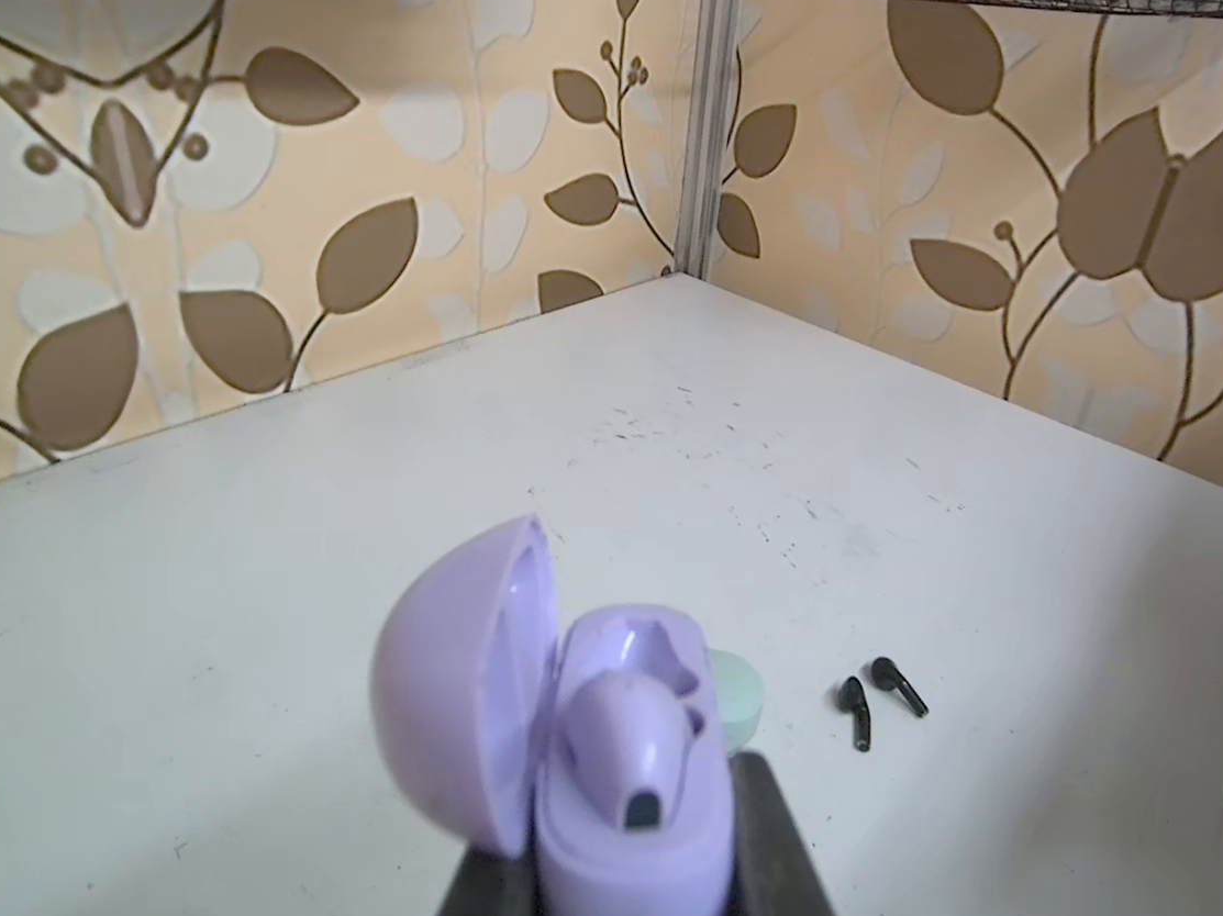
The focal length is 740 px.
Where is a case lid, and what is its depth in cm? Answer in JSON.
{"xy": [467, 640], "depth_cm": 7.7}
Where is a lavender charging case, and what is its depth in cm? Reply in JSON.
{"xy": [547, 746], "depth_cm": 7.8}
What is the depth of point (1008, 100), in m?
0.679
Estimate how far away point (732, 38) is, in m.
0.852
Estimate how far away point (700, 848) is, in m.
0.068
